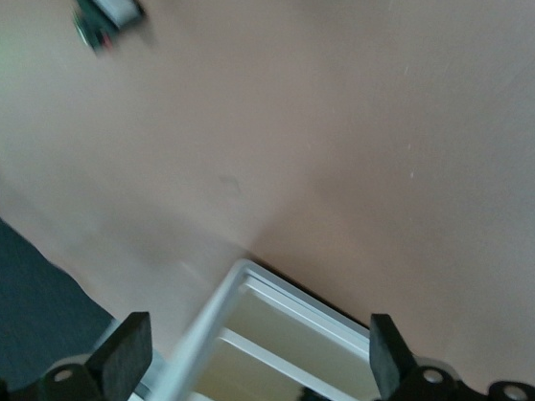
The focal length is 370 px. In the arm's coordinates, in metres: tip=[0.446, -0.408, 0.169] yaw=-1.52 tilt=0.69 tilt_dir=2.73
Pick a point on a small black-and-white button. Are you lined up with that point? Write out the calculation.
Small black-and-white button: pixel (104, 7)
Spot straight below the gripper: (346, 136)
Offset right in the image ≈ -0.176 m
Offset up in the image ≈ 0.090 m
Image right, in the arm's axes = (cos(yaw), sin(yaw)) = (cos(-1.52), sin(-1.52)) = (0.051, -0.999)
Image up, in the arm's axes = (-sin(yaw), cos(yaw)) = (0.999, 0.051)
Move = offset right · image right + offset up · image up = -0.176 · (0.051, -0.999) + 0.090 · (0.999, 0.051) = (0.081, 0.180) m
New position = tip + move = (0.446, -0.408) + (0.081, 0.180) = (0.527, -0.228) m
Distance to move = √(0.081² + 0.180²) = 0.197 m
Lined up (within 0.02 m)? 0.197 ≥ 0.02, so no
